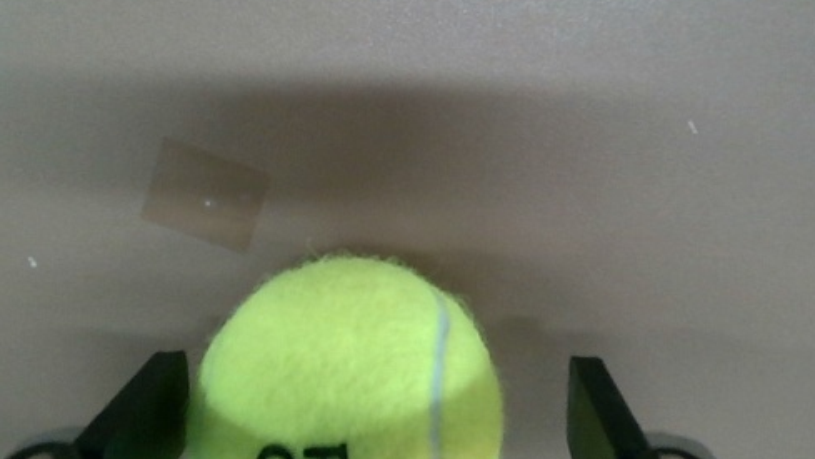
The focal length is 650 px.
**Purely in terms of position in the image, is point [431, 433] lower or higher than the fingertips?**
Lower.

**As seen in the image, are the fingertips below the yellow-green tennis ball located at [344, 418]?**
No.

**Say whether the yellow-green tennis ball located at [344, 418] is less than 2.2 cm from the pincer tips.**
No.

